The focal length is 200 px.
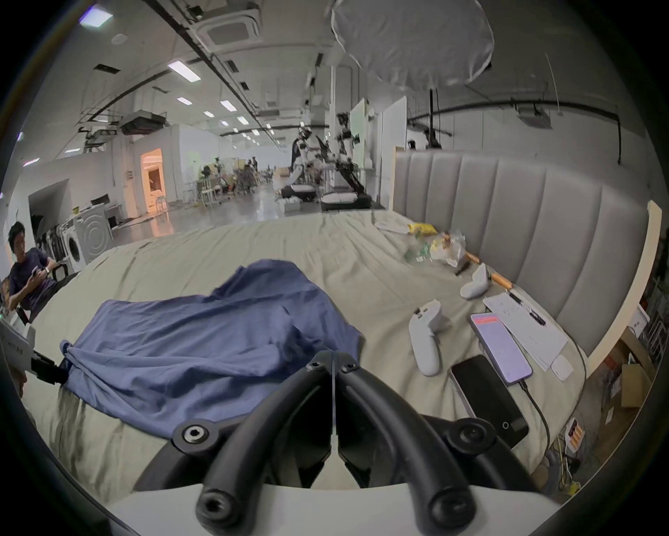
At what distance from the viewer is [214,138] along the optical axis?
553.7 cm

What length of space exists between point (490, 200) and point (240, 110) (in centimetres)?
821.9

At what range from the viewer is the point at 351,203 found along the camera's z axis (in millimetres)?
2585

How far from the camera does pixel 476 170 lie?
0.479 meters

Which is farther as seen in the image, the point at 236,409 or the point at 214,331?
the point at 214,331

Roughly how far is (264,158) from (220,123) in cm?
243.1

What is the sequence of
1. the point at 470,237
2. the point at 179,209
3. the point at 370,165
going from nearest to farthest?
the point at 470,237 < the point at 370,165 < the point at 179,209

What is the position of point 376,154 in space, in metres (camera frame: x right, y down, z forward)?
(0.773, -2.089, 3.216)

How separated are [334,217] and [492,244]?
69.8 cm

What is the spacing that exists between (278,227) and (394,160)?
0.718 m

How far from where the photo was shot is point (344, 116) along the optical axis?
7.235ft

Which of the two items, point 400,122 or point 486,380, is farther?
point 400,122

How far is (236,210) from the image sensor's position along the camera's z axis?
3713 mm

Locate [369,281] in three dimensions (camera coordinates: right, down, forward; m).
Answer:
(0.079, 0.030, 0.452)

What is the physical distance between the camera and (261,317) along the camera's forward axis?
1.127ft

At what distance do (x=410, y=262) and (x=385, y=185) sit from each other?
9.740ft

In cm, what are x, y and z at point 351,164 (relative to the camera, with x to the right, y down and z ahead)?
(22.5, -141.4, 245.2)

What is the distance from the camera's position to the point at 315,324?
0.332 meters

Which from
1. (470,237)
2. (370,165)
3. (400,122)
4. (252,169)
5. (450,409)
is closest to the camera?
(450,409)

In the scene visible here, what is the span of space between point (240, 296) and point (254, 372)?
18.5cm

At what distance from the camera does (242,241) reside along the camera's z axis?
27.12 inches

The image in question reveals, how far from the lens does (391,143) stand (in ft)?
8.431

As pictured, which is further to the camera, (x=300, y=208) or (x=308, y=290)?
(x=300, y=208)
